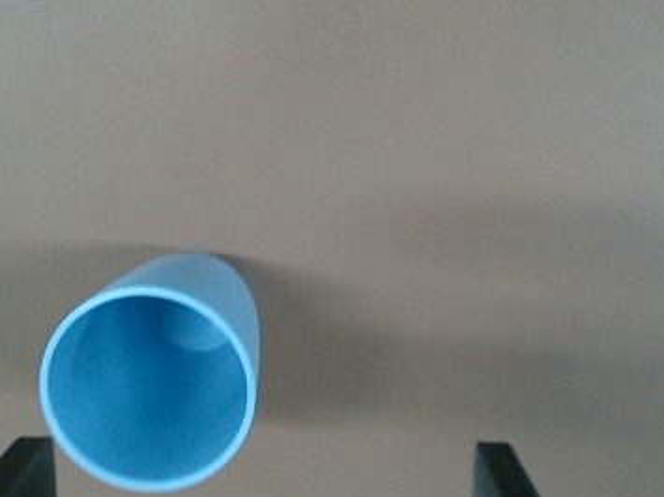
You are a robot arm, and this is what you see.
Gripper pointing at the cup located at <150, 370> with under 4 cm of offset from its axis? Reply YES or NO.
Answer:
NO
How far must I push the gripper forward so the fingertips line up with the cup located at <150, 370> (centimetres)?
Answer:
17.1 cm
